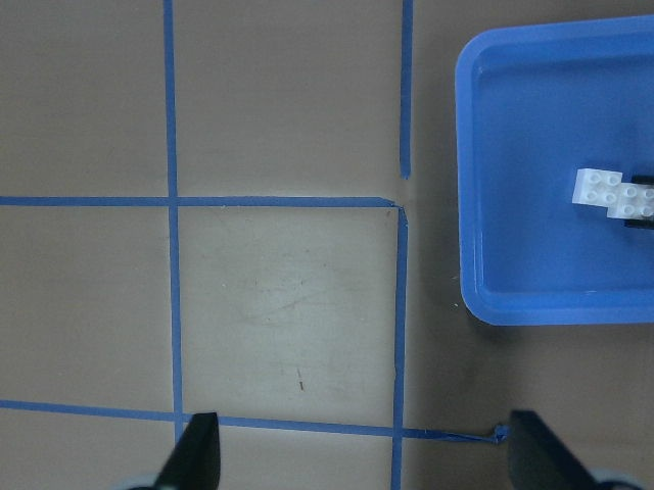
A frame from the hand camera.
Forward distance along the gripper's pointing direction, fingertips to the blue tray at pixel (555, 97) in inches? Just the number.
11.9

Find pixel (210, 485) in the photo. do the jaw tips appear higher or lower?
higher

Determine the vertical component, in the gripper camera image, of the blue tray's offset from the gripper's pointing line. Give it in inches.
6.5 up

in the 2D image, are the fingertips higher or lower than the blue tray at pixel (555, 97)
lower

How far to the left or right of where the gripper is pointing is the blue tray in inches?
7.7 to the right

